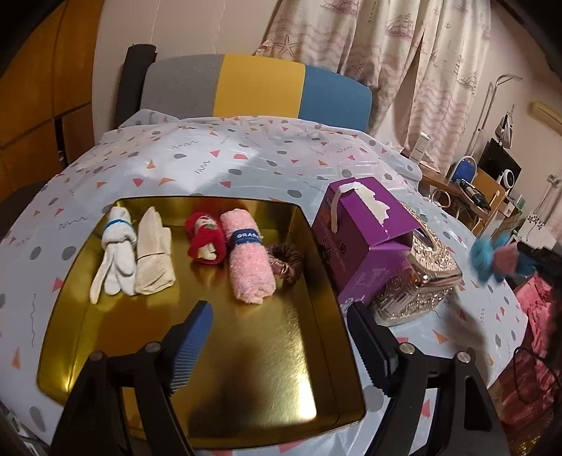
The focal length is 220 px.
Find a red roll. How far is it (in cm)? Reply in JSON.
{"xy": [205, 240], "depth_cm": 22.9}
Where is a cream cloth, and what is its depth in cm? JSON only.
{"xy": [152, 261], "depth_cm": 21.4}
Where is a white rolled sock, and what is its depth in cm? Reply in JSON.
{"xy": [114, 254], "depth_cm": 20.6}
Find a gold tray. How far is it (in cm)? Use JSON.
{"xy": [246, 368], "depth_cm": 18.1}
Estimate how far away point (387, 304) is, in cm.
21.9
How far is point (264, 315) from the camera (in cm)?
23.0
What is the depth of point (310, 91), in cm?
81.1
